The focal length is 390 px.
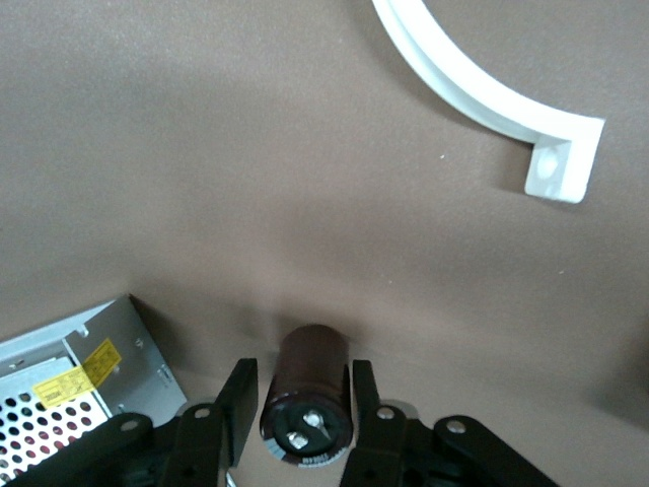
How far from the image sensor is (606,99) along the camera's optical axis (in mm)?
134

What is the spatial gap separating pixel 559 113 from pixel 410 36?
0.162ft

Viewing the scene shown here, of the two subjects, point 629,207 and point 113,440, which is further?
point 629,207

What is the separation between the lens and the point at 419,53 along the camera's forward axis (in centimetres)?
12.2

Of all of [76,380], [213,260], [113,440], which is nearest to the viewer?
[113,440]

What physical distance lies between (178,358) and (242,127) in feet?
0.330

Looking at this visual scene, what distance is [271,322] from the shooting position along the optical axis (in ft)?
0.533

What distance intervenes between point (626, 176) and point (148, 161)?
175mm

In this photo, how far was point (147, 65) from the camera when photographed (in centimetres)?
13.7

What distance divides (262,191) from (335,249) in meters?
0.035

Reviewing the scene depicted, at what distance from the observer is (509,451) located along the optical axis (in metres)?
0.099

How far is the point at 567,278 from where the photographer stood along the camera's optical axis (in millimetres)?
152

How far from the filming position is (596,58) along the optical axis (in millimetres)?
130

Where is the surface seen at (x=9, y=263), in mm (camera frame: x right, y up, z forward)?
(-131, -6, 160)

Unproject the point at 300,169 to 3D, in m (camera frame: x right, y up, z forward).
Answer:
(-0.010, 0.029, 0.145)

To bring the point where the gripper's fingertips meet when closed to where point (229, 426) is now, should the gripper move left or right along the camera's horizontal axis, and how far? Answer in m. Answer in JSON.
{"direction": "left", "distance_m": 0.021}

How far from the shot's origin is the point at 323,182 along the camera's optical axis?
0.479 feet

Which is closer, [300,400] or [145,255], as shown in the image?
[300,400]

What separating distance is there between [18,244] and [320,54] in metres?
0.141

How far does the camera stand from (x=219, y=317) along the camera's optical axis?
6.40 inches

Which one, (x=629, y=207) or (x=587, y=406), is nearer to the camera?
(x=629, y=207)

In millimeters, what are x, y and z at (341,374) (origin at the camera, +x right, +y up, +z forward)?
(5, -44, 137)

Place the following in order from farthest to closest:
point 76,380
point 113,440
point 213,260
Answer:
point 213,260
point 76,380
point 113,440

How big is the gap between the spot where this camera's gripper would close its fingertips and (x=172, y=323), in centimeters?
6.3

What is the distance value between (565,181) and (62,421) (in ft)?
0.591

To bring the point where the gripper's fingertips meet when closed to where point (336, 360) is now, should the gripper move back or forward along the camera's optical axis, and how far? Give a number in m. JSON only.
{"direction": "back", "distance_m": 0.022}

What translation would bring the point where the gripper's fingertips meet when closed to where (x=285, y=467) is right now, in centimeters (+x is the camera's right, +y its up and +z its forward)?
(-0.9, -4.1, 1.9)
